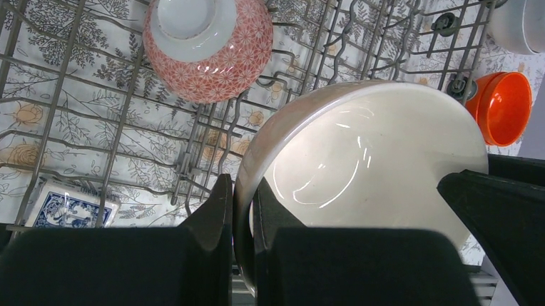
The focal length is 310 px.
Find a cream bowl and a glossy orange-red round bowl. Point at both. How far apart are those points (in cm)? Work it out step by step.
Cream bowl: at (353, 153), depth ≈ 17.8 cm
Glossy orange-red round bowl: at (504, 101), depth ≈ 48.4 cm
Offset across the image ≈ 35.2 cm
Depth offset = 48.4 − 17.8 = 30.6 cm
Distance = √(offset across the image² + depth offset²) = √(35.2² + 30.6²) = 46.6 cm
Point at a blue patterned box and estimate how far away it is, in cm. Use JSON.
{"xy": [65, 206], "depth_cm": 27.1}
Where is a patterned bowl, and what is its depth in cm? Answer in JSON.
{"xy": [208, 25], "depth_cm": 22.2}
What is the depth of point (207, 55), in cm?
23.1
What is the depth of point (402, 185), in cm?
16.9
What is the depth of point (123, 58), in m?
0.288
